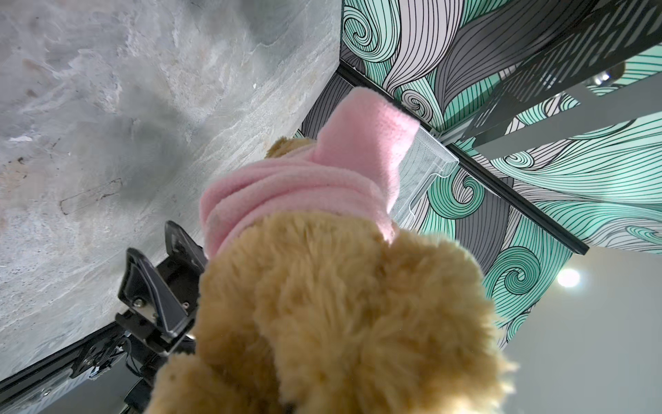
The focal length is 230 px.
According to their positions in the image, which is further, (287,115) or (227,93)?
(287,115)

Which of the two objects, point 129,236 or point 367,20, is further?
point 367,20

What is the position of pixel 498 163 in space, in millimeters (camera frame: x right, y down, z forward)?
(490, -132, 658)

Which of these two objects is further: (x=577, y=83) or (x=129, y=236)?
(x=129, y=236)

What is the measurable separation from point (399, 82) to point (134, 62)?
0.627 m

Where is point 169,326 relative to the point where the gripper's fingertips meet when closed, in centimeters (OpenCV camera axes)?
(-14.1, 4.5, 11.6)

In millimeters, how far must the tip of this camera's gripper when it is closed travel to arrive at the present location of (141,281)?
205

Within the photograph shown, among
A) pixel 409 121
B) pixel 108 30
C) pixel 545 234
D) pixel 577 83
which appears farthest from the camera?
pixel 545 234

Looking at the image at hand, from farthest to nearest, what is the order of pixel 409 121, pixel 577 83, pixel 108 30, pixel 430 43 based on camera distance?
pixel 430 43, pixel 577 83, pixel 108 30, pixel 409 121

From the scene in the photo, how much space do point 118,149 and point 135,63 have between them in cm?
8.1

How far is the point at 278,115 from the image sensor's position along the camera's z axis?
0.518 meters

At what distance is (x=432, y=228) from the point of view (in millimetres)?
764

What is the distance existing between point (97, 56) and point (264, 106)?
0.930 feet

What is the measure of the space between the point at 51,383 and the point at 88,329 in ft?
0.267

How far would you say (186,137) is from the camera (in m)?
0.308

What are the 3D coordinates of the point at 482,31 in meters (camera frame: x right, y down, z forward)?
(0.272, -0.294, 0.402)

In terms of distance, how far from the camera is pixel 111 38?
0.581 ft

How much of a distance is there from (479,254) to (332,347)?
0.866 metres

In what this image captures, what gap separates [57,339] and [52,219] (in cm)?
20.7

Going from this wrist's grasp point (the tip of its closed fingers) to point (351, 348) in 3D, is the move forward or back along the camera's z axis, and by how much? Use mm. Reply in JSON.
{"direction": "back", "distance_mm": 34}

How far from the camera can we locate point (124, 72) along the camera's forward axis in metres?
0.199

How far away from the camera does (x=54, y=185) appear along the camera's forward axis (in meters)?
0.201

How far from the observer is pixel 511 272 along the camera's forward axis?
0.755 meters

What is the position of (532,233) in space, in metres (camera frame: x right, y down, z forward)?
(0.664, 0.060, 0.743)

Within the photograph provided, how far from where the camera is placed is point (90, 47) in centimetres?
17.0

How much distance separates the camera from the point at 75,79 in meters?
0.172

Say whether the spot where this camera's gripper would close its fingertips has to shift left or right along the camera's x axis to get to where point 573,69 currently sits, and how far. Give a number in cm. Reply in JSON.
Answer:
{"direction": "right", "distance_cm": 25.7}
